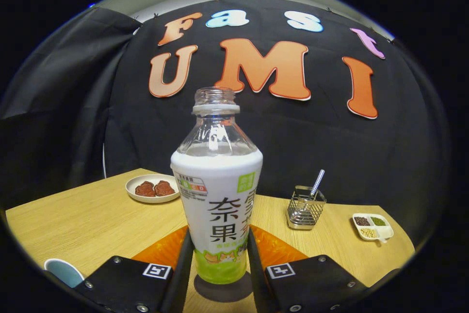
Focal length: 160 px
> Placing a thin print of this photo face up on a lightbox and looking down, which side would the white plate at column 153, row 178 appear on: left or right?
left
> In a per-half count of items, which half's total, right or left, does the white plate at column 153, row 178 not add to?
right
